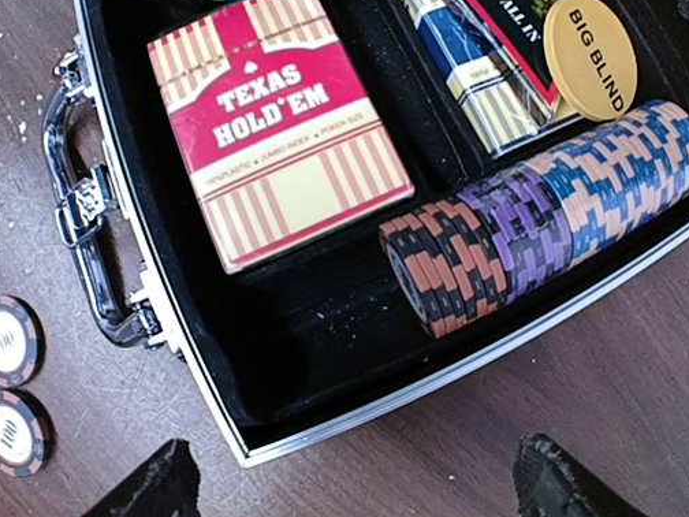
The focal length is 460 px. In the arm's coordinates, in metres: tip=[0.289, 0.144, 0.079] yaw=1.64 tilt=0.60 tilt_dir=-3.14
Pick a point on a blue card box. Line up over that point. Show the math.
Blue card box: pixel (481, 44)
Spot straight below the gripper: (353, 425)
Gap right in the picture: about 0.048 m
Gap up in the picture: about 0.125 m
Picture right, in the arm's axes = (cos(yaw), sin(yaw)) = (cos(1.64), sin(1.64)) = (-0.069, 0.998)
Picture up, in the arm's axes = (-sin(yaw), cos(yaw)) = (-0.998, -0.069)
Move = gap right * picture right + gap up * picture up = 0.048 * (-0.069, 0.998) + 0.125 * (-0.998, -0.069) = (-0.128, 0.039) m
New position = tip + move = (0.289, 0.144) + (-0.128, 0.039) = (0.161, 0.183) m
Distance to move = sqrt((-0.128)^2 + 0.039^2) = 0.134 m
Lined up to begin with (within 0.02 m)? 0.134 >= 0.02, so no
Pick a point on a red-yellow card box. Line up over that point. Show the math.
Red-yellow card box: pixel (276, 140)
Spot straight below the gripper: (353, 425)
Gap right in the picture: about -0.023 m
Gap up in the picture: about 0.089 m
Picture right, in the arm's axes = (cos(yaw), sin(yaw)) = (cos(1.64), sin(1.64)) = (-0.069, 0.998)
Picture up, in the arm's axes = (-sin(yaw), cos(yaw)) = (-0.998, -0.069)
Move = gap right * picture right + gap up * picture up = -0.023 * (-0.069, 0.998) + 0.089 * (-0.998, -0.069) = (-0.087, -0.029) m
New position = tip + move = (0.289, 0.144) + (-0.087, -0.029) = (0.202, 0.115) m
Distance to move = sqrt((-0.087)^2 + (-0.029)^2) = 0.092 m
Lined up to begin with (within 0.02 m)? 0.092 >= 0.02, so no
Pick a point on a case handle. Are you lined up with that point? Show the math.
Case handle: pixel (92, 235)
Spot straight below the gripper: (353, 425)
Gap right in the picture: about -0.092 m
Gap up in the picture: about 0.060 m
Picture right, in the arm's axes = (cos(yaw), sin(yaw)) = (cos(1.64), sin(1.64)) = (-0.069, 0.998)
Picture up, in the arm's axes = (-sin(yaw), cos(yaw)) = (-0.998, -0.069)
Move = gap right * picture right + gap up * picture up = -0.092 * (-0.069, 0.998) + 0.060 * (-0.998, -0.069) = (-0.054, -0.096) m
New position = tip + move = (0.289, 0.144) + (-0.054, -0.096) = (0.235, 0.048) m
Distance to move = sqrt((-0.054)^2 + (-0.096)^2) = 0.110 m
Lined up (within 0.02 m)? 0.110 >= 0.02, so no
